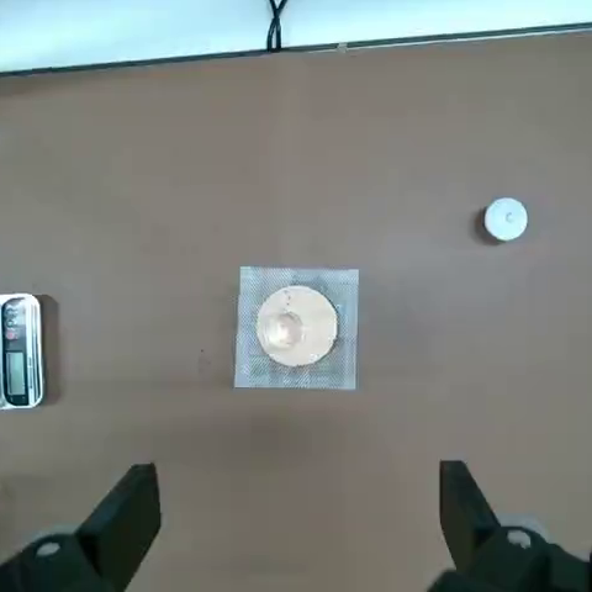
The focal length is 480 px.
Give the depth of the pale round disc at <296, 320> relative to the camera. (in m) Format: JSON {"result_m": 0.490}
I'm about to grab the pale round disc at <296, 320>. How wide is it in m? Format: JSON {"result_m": 0.082}
